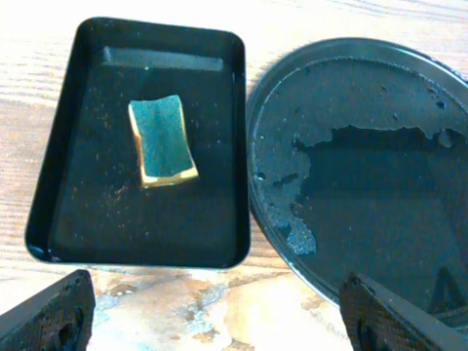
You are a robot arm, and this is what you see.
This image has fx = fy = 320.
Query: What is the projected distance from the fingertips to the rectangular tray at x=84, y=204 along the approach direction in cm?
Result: 19.1 centimeters.
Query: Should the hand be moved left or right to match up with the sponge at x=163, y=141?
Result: Left.
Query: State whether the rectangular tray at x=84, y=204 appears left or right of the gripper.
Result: Left.
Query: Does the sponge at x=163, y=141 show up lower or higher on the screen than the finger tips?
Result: Higher.
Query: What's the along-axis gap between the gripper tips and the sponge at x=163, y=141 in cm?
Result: 22.4 centimeters.
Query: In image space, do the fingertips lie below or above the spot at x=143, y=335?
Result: Above.
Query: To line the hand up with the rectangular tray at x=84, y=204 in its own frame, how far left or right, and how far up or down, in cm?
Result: Left 12.9 centimeters, down 8.7 centimeters.
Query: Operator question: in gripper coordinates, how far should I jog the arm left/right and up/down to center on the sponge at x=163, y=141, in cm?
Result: Left 5.4 centimeters, down 3.5 centimeters.
